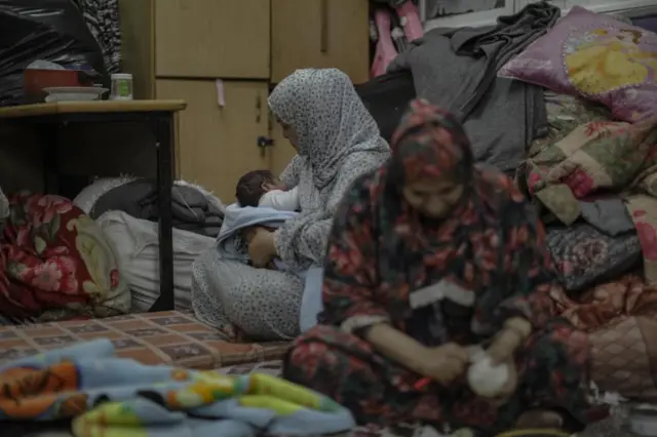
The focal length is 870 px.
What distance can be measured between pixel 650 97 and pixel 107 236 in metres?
1.67

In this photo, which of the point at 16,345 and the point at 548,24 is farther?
the point at 548,24

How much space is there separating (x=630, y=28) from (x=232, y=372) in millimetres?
1539

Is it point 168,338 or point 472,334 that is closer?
point 472,334

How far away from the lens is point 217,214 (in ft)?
9.63

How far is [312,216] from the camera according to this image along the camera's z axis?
7.16 feet

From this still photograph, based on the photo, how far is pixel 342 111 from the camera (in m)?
2.22

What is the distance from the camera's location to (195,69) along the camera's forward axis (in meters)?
3.40

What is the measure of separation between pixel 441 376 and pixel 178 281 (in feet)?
5.08

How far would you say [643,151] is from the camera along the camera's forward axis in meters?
2.26

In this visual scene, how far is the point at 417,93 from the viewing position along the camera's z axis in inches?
112

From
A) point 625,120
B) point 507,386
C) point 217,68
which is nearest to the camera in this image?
point 507,386

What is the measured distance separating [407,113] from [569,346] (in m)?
0.48

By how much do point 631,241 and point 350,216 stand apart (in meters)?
0.89

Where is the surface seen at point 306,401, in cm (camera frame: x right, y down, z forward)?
(-4, 31, 148)

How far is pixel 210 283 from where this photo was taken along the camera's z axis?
7.91 ft

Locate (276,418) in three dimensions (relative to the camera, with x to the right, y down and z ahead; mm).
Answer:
(-88, 338, 1479)

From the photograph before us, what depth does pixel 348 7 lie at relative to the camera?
12.5ft

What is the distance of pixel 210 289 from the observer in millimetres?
2447

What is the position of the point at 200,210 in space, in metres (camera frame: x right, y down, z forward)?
(-0.42, -0.03, 2.86)

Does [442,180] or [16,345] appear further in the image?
[16,345]

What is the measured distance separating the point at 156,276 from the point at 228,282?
0.54 meters

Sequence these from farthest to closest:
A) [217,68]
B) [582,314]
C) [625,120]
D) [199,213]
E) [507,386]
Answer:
[217,68] → [199,213] → [625,120] → [582,314] → [507,386]
